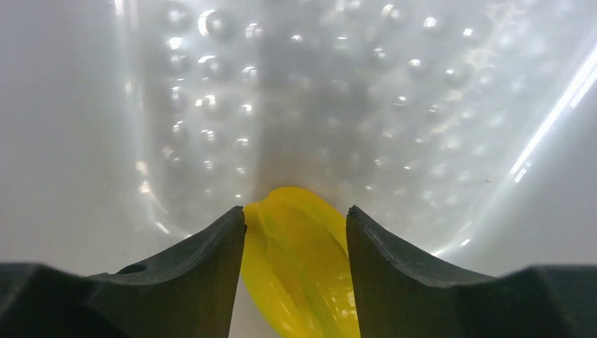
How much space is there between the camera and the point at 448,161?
0.170 m

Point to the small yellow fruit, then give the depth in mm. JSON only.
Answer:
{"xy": [299, 270], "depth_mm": 143}

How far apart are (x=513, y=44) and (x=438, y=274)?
0.124 metres

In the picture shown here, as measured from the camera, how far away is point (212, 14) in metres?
0.123

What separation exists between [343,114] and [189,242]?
0.094 metres

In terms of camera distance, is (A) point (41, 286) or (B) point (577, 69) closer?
(A) point (41, 286)

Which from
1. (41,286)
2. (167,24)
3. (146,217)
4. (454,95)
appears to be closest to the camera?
(41,286)

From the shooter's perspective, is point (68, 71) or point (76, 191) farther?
point (76, 191)

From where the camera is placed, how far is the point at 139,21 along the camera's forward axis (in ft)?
0.404

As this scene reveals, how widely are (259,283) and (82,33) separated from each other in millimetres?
135

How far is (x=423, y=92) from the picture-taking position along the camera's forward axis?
0.147 m

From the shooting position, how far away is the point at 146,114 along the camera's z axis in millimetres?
145

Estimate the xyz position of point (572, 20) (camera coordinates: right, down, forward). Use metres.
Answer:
(0.118, -0.066, 0.131)

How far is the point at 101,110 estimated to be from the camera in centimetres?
14.1

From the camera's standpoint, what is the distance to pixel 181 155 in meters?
0.158

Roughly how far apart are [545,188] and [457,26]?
104 millimetres

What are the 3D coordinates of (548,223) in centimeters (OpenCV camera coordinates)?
(13.6, 2.8, 16.4)

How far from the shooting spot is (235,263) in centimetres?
12.2
